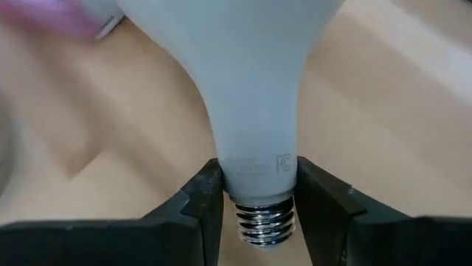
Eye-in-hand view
**is the shiny silver socket less than 0.01 metres across
Answer yes or no.**
no

**Regarding the picture, is the lightbulb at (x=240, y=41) down or up from the shiny silver socket?**
up

